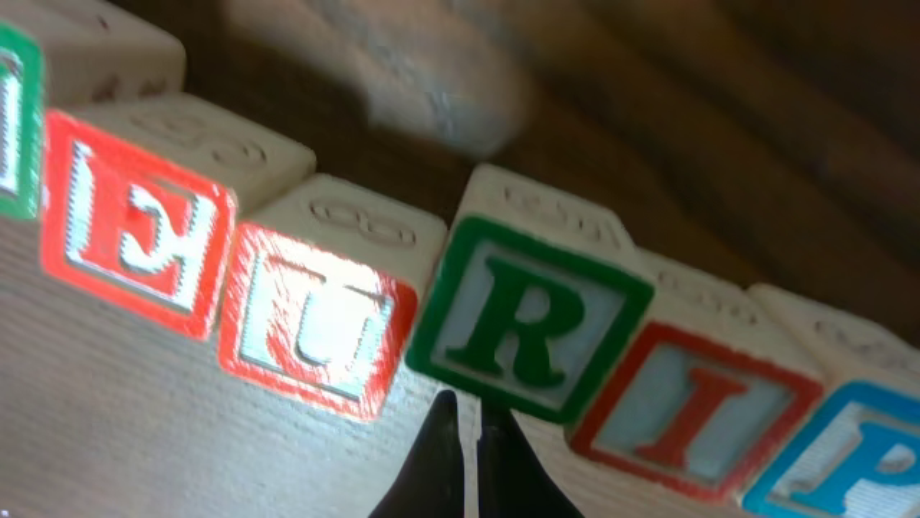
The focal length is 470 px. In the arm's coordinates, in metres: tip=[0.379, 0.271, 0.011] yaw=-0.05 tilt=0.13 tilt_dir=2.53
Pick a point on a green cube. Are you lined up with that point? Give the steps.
Green cube: pixel (26, 72)
Spot straight below the gripper: (463, 375)
Gap right in the picture ≈ -0.058 m
Gap up in the picture ≈ 0.066 m
Picture right, in the arm's axes = (cos(yaw), sin(yaw)) = (cos(-0.05), sin(-0.05)) = (0.999, -0.050)
Picture up, in the arm's axes = (-sin(yaw), cos(yaw)) = (0.050, 0.999)
Move = gap right * picture right + gap up * picture up = -0.058 * (0.999, -0.050) + 0.066 * (0.050, 0.999) = (-0.055, 0.069) m
Goal = tip + move = (0.379, 0.271) + (-0.055, 0.069) = (0.324, 0.340) m
Length of the move = sqrt((-0.055)^2 + 0.069^2) = 0.088 m
Lined up (within 0.02 m)? 0.088 >= 0.02, so no
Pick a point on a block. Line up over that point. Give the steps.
Block: pixel (541, 297)
Spot straight below the gripper: (463, 375)
Gap right in the picture ≈ 0.013 m
Gap up in the picture ≈ 0.037 m
Picture right, in the arm's axes = (cos(yaw), sin(yaw)) = (cos(-0.05), sin(-0.05)) = (0.999, -0.050)
Picture up, in the arm's axes = (-sin(yaw), cos(yaw)) = (0.050, 0.999)
Move = gap right * picture right + gap up * picture up = 0.013 * (0.999, -0.050) + 0.037 * (0.050, 0.999) = (0.015, 0.036) m
Goal = tip + move = (0.379, 0.271) + (0.015, 0.036) = (0.394, 0.307) m
Length of the move = sqrt(0.015^2 + 0.036^2) = 0.039 m
Lined up to begin with (within 0.02 m)? 0.039 >= 0.02, so no
